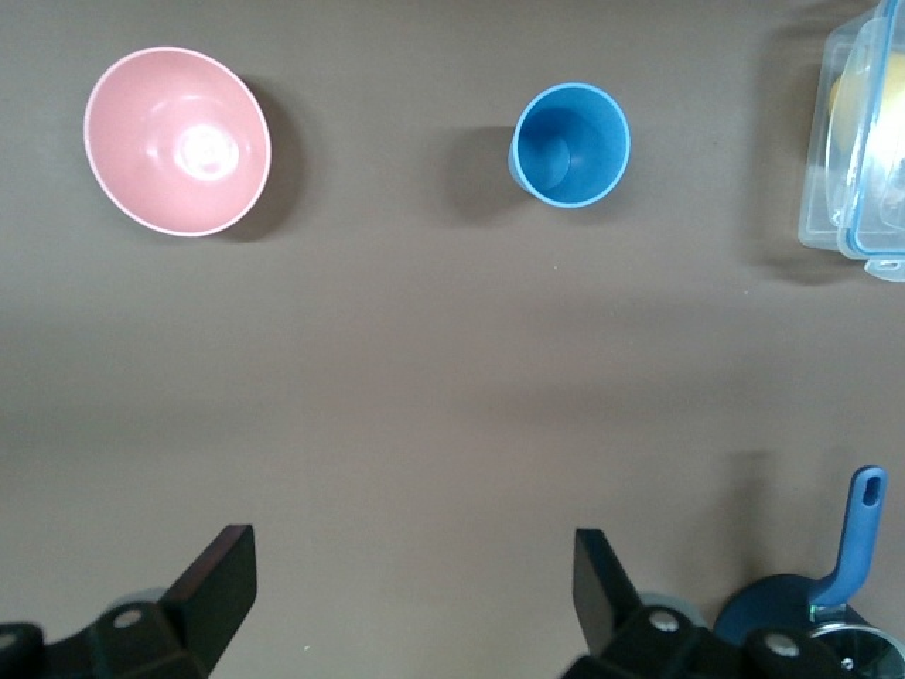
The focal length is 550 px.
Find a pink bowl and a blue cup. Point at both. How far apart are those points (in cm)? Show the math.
Pink bowl: pixel (177, 140), depth ≈ 45.2 cm
Blue cup: pixel (570, 147), depth ≈ 47.5 cm
Offset in the image plane ≈ 33.2 cm
Depth offset = 47.5 − 45.2 = 2.3 cm
Straight-line distance = √(offset in the image plane² + depth offset²) = √(33.2² + 2.3²) = 33.3 cm
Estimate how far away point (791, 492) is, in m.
0.582
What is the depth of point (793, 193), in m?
0.509
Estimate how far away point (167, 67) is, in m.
0.414
